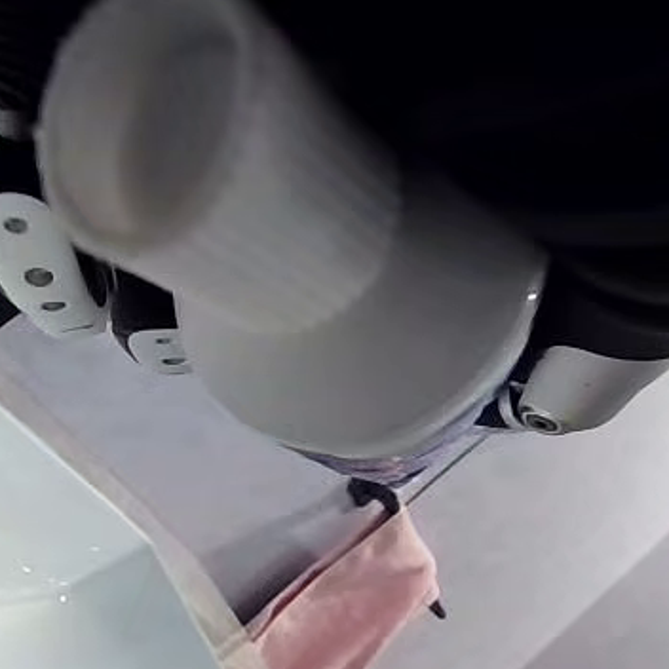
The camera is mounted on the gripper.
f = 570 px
Q1. Which is nearer to the camera, would you say: the pink towel located at (348, 582) or the white ribbed cap located at (200, 162)?
A1. white ribbed cap

Q2. Jaw opening for the white ribbed cap located at (200, 162) (mm)? Digits only.
A2. 29

